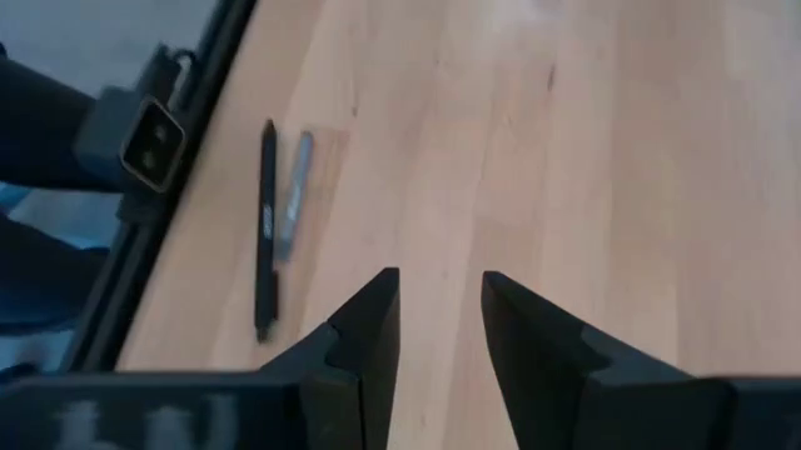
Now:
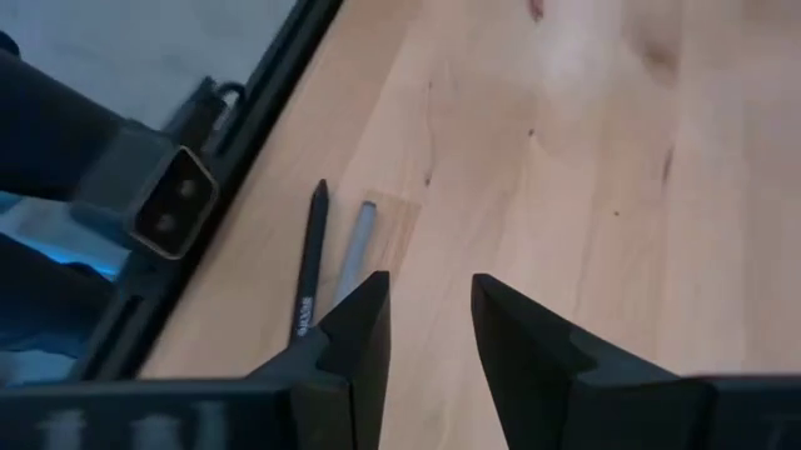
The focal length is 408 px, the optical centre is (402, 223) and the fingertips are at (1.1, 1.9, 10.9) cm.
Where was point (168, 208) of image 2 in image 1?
[149, 146]
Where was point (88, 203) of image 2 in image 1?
[87, 148]
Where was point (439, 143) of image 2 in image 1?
[361, 80]
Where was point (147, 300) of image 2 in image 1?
[144, 228]
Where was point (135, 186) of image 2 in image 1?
[122, 130]
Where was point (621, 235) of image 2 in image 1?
[512, 145]
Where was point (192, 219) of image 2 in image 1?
[168, 159]
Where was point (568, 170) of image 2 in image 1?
[470, 90]
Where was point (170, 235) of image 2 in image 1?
[154, 171]
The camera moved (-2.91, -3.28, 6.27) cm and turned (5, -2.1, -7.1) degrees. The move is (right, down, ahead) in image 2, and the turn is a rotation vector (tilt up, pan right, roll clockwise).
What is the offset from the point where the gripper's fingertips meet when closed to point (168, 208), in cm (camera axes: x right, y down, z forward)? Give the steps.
Match in image 1: (149, 146)
Lens distortion: small
With the camera's turn undone = (149, 146) rotated by (-5, 2.1, 7.1) degrees = (182, 155)
Shift in y = 155 - 208 = -53 px
Pixels from centre = 155 - 223 = -68 px
Depth = (focal length × move down - pixels from centre × move ahead) / shift = (408 × (-3.28) - (-68) × 6.27) / (-53) = (-1338.24 - (-426.36)) / (-53) = -911.88 / (-53) = 17.2 cm
Right of the camera = (x - centre x) × depth / focal length = (168 - 402) × 17.2 / 408 = -9.9 cm
Down from the camera = (y - centre y) × depth / focal length = (208 - 223) × 17.2 / 408 = -0.6 cm
Offset = (right, down, depth) - fingertips = (-9.9, -0.6, 17.2) - (1.1, 1.9, 10.9) = (-11.0, -2.5, 6.3) cm
Would closing now pinch that exact spot? no
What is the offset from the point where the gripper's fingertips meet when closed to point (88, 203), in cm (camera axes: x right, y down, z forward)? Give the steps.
Match in image 1: (87, 148)
Lens distortion: small
With the camera's turn undone = (87, 148) rotated by (-5, 2.1, 7.1) degrees = (124, 150)
Shift in y = 150 - 203 = -53 px
Pixels from centre = 150 - 223 = -73 px
Depth = (focal length × move down - pixels from centre × move ahead) / shift = (408 × (-3.28) - (-73) × 6.27) / (-53) = (-1338.24 - (-457.71)) / (-53) = -880.53 / (-53) = 16.6 cm
Right of the camera ≈ -13.0 cm
Down from the camera ≈ -0.8 cm
Offset = (right, down, depth) - fingertips = (-13.0, -0.8, 16.6) - (1.1, 1.9, 10.9) = (-14.1, -2.7, 5.7) cm
Would closing now pinch that exact spot? no
